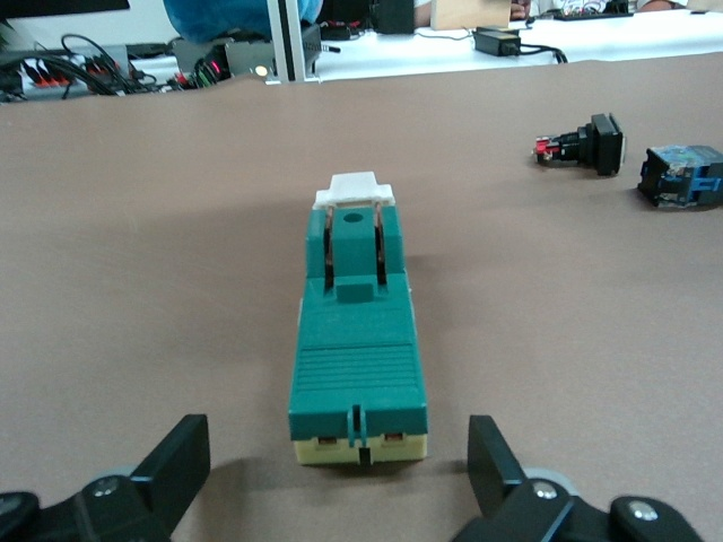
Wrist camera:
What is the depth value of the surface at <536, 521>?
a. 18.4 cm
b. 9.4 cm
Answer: b. 9.4 cm
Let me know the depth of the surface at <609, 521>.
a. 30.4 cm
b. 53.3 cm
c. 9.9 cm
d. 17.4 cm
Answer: c. 9.9 cm
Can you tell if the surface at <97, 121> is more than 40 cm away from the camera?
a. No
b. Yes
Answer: b. Yes
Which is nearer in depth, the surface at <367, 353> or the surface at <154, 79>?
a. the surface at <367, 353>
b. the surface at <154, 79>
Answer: a. the surface at <367, 353>
